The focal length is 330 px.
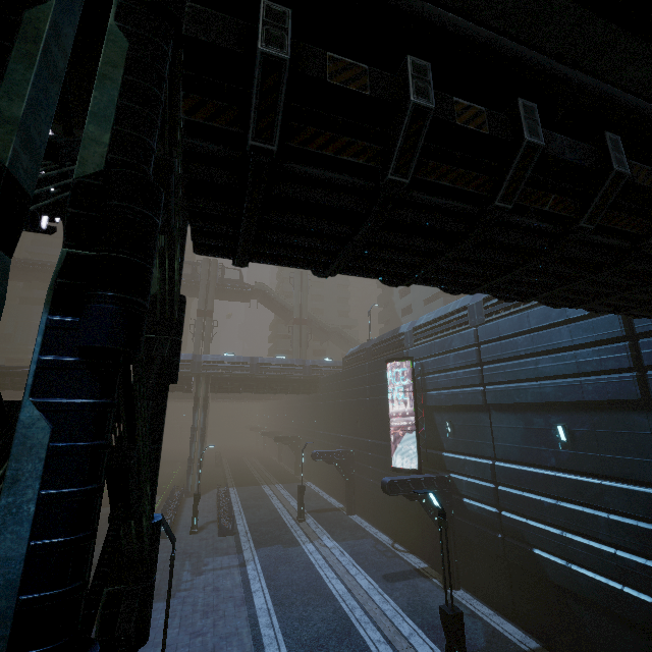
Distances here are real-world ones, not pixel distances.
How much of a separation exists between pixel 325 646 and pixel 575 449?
11.1 metres

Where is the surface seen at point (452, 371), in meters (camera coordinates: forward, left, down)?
(17.16, -6.67, 2.39)

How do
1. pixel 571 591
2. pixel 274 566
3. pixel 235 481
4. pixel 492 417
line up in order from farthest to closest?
1. pixel 235 481
2. pixel 274 566
3. pixel 492 417
4. pixel 571 591

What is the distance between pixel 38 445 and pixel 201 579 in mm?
19254

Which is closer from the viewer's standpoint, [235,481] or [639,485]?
[639,485]

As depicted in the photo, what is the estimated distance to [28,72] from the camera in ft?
7.67

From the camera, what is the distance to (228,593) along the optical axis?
15.0 metres

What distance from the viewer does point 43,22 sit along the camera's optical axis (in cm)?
246

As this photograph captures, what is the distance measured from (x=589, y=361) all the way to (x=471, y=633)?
10941 mm

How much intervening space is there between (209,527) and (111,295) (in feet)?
88.7

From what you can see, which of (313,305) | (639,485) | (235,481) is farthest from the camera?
(313,305)

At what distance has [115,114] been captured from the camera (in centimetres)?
248

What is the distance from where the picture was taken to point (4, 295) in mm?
2232

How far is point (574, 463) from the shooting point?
1112cm

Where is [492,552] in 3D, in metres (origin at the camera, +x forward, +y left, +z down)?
(13.94, -7.12, 9.69)

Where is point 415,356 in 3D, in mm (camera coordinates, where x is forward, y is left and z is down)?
(20156, -5511, 1858)

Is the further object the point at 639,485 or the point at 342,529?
the point at 342,529

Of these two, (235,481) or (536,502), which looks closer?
(536,502)

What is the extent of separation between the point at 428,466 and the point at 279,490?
2196cm

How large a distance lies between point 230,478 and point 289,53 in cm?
4573

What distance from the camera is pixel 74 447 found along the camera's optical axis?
1916mm

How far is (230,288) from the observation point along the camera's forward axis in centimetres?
5072

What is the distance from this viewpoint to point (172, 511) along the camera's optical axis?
81.7ft
